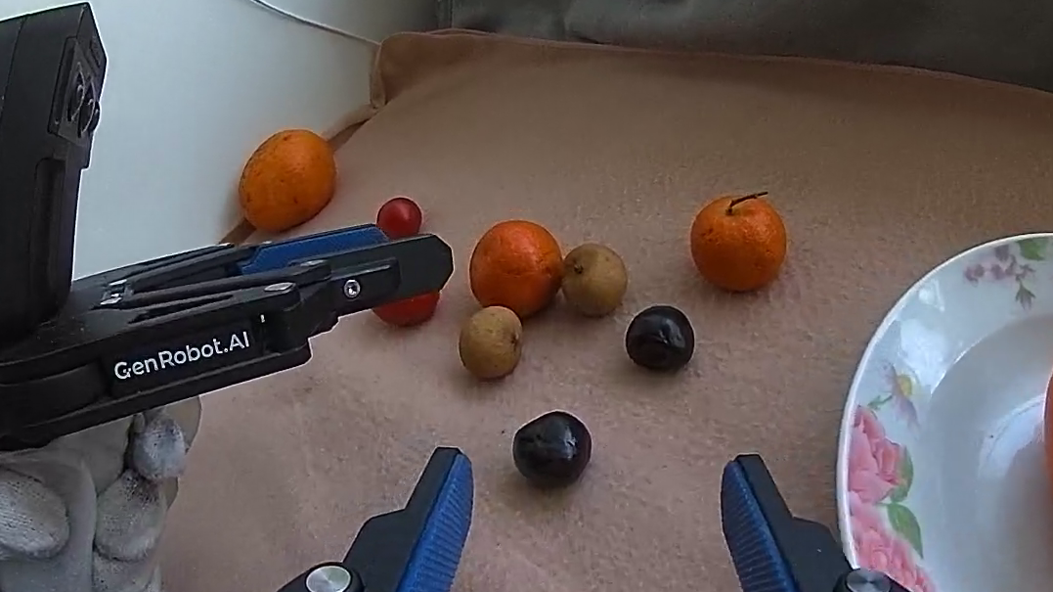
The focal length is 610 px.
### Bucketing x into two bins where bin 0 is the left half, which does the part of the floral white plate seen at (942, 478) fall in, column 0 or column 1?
column 1

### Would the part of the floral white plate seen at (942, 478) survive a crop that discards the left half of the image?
yes

